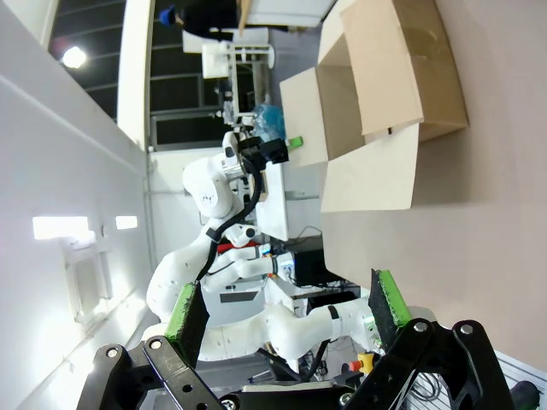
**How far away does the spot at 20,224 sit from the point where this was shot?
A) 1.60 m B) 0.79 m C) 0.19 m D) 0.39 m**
A) 1.60 m

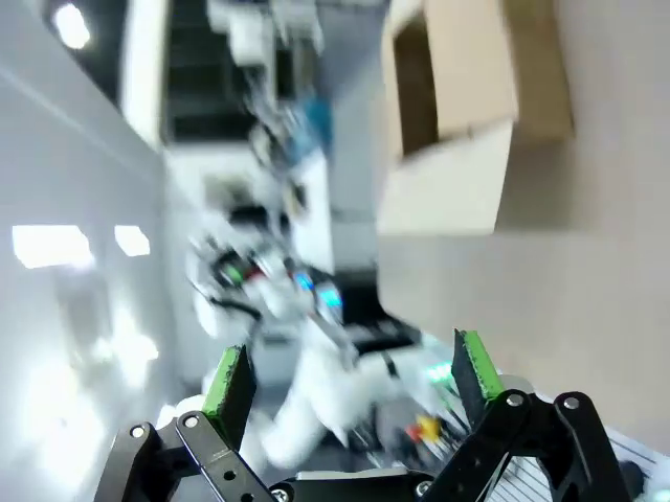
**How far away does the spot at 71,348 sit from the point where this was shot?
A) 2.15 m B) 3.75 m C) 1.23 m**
A) 2.15 m

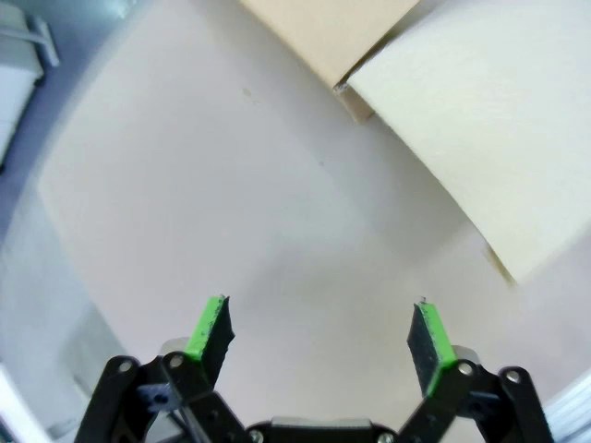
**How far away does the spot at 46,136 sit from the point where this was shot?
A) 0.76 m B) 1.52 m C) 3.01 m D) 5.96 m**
B) 1.52 m

